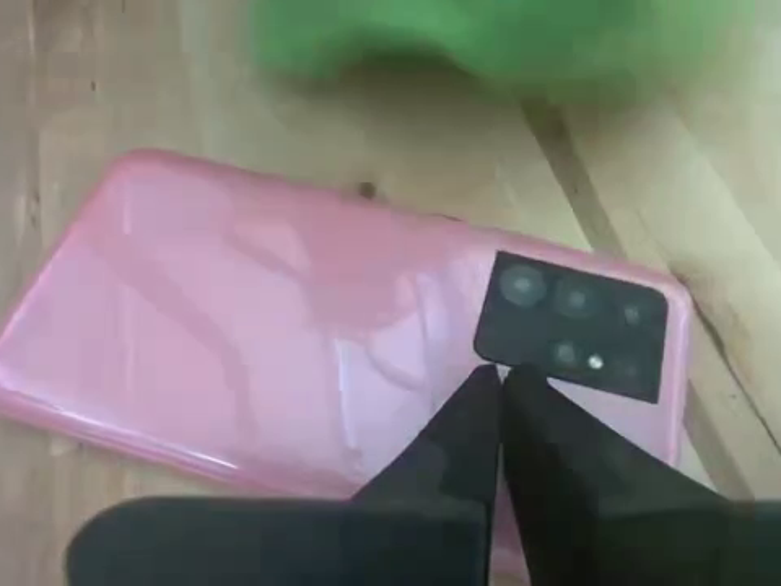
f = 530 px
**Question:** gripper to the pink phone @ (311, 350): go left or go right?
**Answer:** Left for the pink phone @ (311, 350).

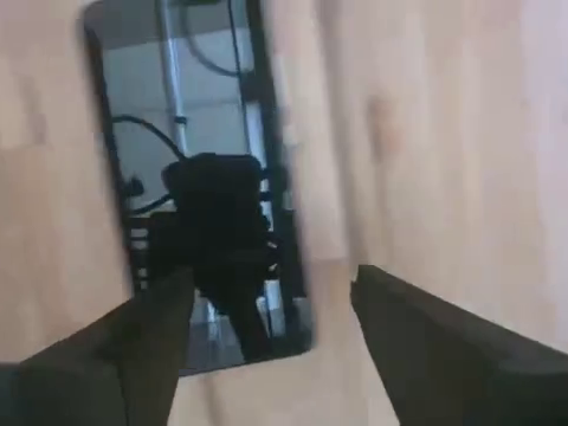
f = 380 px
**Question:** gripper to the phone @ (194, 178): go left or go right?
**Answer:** Left for the phone @ (194, 178).

